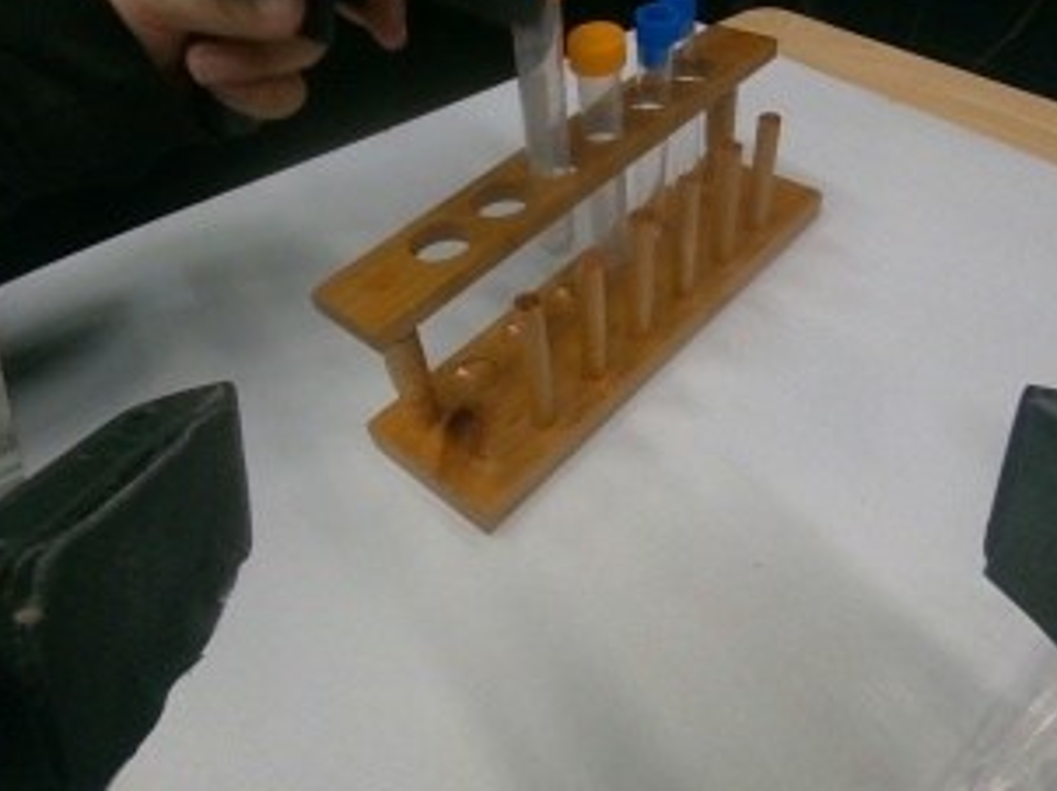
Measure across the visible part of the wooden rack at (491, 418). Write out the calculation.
Real size ~ 10.4 cm
Opposite edges: (500, 165), (676, 351)
Apparent size = sqrt((676 - 500)**2 + (351 - 165)**2) = 256 px
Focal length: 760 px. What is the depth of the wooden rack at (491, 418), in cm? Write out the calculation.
Distance = focal length * real size / apparent size = 760 * 10.4 / 256 = 30.9 cm
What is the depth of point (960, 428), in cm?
28.5
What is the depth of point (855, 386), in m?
0.305
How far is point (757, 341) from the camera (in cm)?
32.9
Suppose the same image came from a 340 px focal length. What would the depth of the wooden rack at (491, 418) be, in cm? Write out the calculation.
Distance = focal length * real size / apparent size = 340 * 10.4 / 256 = 13.8 cm
